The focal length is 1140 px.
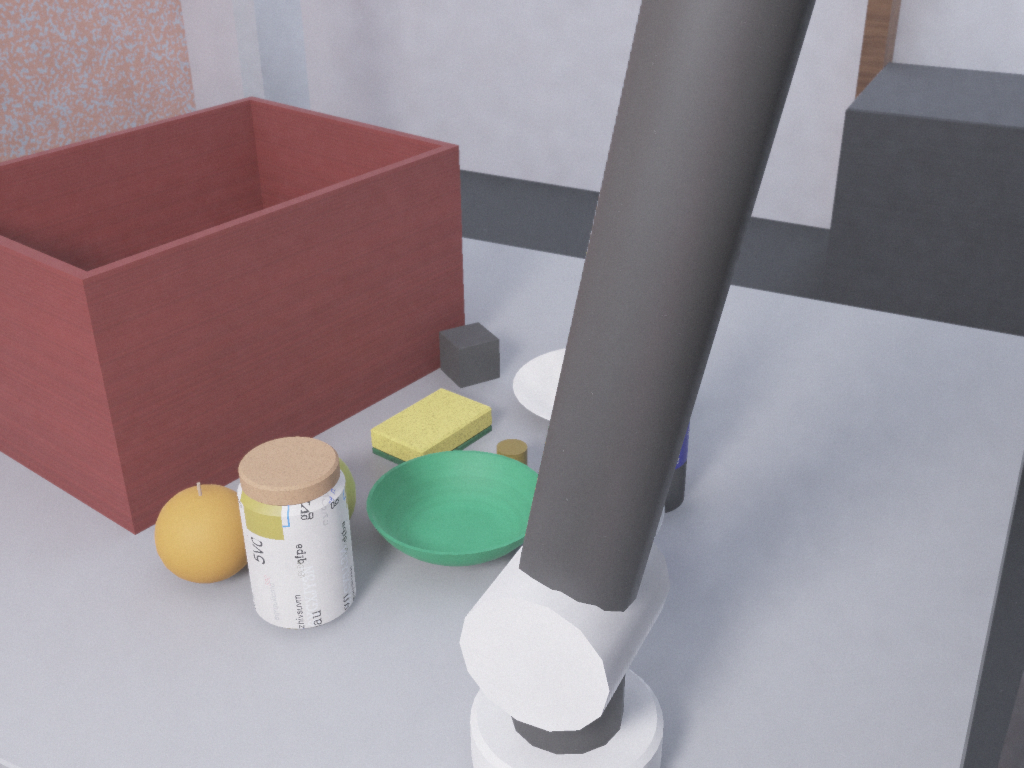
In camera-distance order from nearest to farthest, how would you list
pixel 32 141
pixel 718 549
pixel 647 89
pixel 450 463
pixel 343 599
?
1. pixel 647 89
2. pixel 343 599
3. pixel 718 549
4. pixel 450 463
5. pixel 32 141

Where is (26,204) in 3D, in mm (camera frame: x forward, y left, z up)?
(1059, 452, 167)

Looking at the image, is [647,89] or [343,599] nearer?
[647,89]

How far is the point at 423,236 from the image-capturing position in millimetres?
1069

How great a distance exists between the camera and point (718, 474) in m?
0.972

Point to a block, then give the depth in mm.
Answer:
(469,354), 1097 mm

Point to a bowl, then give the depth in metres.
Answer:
[454, 506], 0.927 metres

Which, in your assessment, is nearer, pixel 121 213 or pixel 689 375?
pixel 689 375

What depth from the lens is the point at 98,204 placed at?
111.8 centimetres

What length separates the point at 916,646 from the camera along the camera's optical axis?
781mm

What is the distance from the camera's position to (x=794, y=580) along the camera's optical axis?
845 millimetres

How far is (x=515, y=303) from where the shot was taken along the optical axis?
1283 millimetres

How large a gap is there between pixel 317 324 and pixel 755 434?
15.88 inches

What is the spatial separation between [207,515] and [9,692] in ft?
0.559

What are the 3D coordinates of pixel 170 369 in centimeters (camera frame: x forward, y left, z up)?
(88.2, 26.5, 1.1)

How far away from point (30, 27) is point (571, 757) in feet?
11.204

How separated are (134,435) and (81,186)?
345mm

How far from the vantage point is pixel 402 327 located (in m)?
1.084

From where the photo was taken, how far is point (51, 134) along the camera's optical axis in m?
3.594
